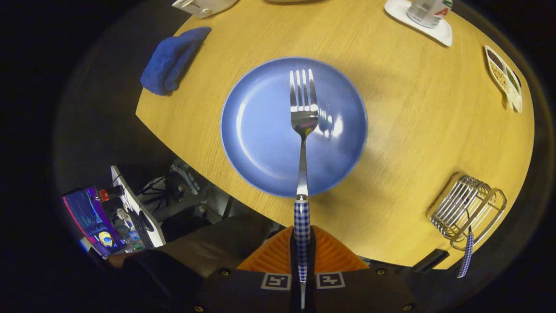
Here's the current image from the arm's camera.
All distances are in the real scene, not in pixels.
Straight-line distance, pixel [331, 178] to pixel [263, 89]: 169mm.
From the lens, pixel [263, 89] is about 229mm away.
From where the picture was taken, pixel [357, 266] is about 68mm away.
